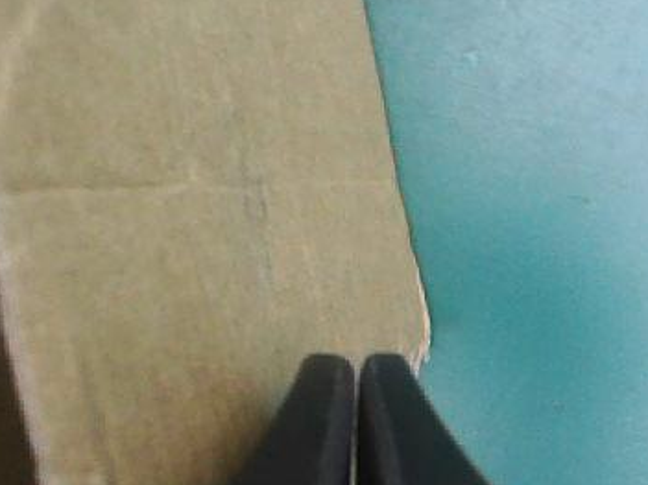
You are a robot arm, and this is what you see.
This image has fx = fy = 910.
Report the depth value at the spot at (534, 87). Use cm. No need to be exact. It's 24 centimeters away.
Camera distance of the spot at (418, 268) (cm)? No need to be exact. About 25 centimeters from the camera.
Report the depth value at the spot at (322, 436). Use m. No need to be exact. 0.10 meters or so.
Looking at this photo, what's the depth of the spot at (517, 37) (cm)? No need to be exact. 24 centimeters or so.
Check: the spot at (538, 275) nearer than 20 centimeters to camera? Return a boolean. False
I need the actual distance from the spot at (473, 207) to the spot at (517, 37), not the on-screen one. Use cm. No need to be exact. Approximately 5 centimeters.
